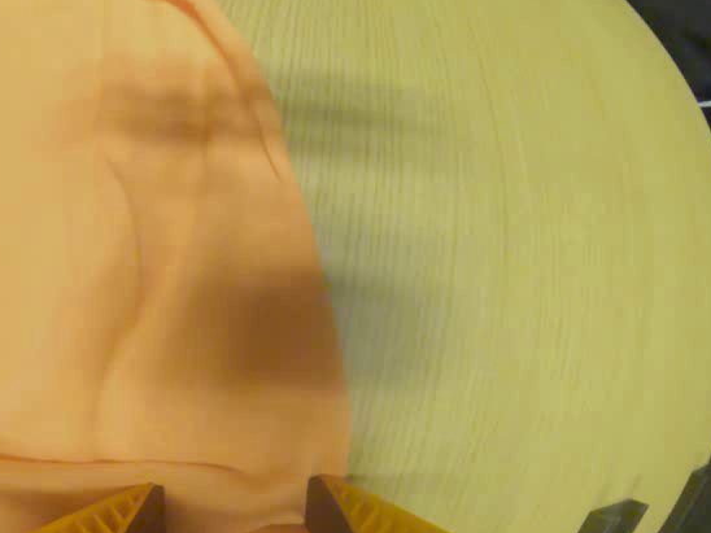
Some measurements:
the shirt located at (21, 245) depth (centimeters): 10
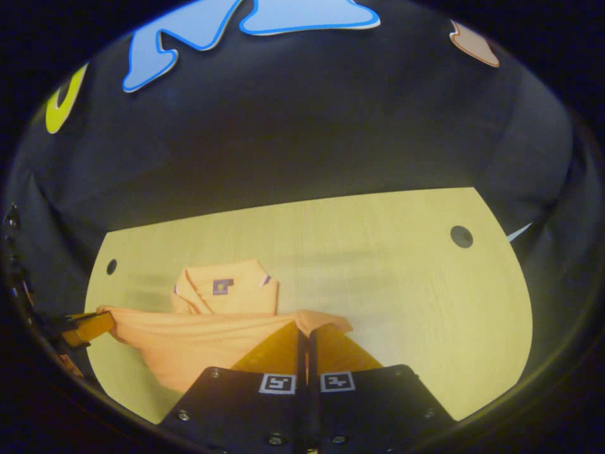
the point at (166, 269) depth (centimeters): 35
